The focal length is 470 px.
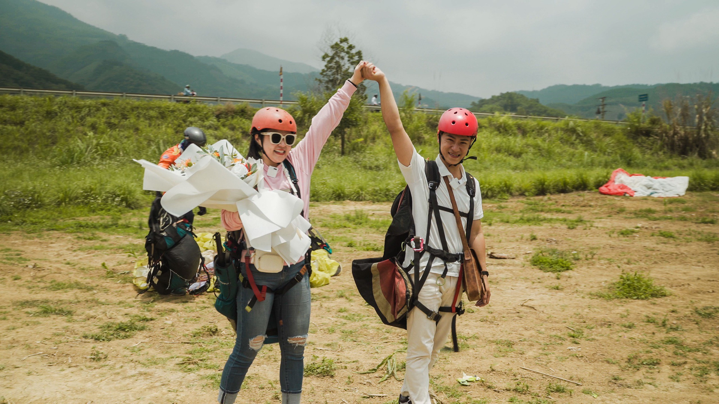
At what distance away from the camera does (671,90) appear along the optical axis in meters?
26.1

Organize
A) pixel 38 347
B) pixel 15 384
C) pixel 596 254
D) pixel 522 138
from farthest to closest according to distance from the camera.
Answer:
pixel 522 138
pixel 596 254
pixel 38 347
pixel 15 384

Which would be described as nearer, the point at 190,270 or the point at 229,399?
the point at 229,399

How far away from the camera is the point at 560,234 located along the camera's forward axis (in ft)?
32.1

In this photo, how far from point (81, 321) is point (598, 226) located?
33.0 ft

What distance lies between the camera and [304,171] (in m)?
3.02

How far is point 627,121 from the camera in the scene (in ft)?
92.6

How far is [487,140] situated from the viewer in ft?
85.2

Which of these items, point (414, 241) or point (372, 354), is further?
point (372, 354)

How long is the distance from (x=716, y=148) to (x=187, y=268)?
27.0 metres

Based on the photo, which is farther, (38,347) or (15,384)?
(38,347)

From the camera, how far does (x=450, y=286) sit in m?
3.08

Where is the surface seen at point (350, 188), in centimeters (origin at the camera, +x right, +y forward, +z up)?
(-29, 1458, 43)

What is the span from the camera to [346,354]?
4480mm

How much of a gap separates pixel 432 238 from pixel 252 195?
3.95 feet

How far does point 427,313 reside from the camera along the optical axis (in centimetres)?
300

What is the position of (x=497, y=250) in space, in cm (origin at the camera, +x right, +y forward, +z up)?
(251, 851, -89)

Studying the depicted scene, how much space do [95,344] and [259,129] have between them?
3172 millimetres

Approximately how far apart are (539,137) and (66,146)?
2471cm

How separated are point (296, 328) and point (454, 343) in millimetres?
2179

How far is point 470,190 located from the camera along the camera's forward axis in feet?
10.4

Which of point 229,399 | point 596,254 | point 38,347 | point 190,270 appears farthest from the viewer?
point 596,254

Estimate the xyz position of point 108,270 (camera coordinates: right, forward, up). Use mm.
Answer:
(-3693, 6891, -1006)
